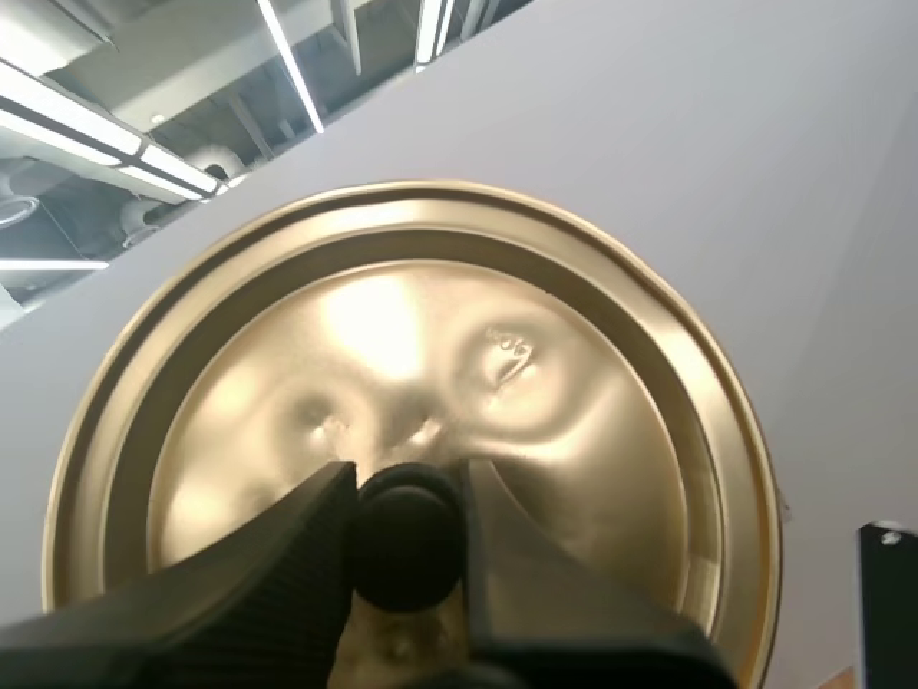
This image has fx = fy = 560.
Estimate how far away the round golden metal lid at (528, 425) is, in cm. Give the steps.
Real span: about 16.3 cm
Edge pixels: (97, 377), (765, 452)
Apparent span = sqrt((765 - 97)^2 + (452 - 377)^2) = 672 px
Depth = focal length * real span / apparent span = 560 * 16.3 / 672 = 13.6 cm
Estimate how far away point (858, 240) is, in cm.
55.5
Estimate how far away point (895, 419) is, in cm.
59.3
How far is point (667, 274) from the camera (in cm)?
52.5
